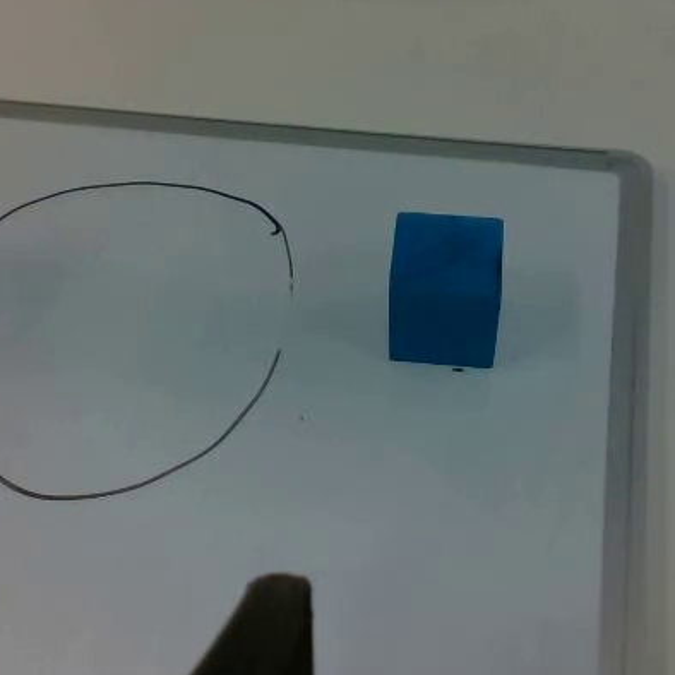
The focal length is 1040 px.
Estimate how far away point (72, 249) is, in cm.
54.4
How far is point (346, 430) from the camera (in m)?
0.459
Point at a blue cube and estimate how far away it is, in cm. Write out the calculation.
Position in the image: (446, 286)
Edge pixels: (440, 364), (449, 214)
Span in pixels = sqrt((449 - 440)**2 + (364 - 214)**2) = 150 px
Real span ~ 6.8 cm
Depth = focal length * real span / span in pixels = 1040 * 6.8 / 150 = 47.1 cm
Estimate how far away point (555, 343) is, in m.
0.488
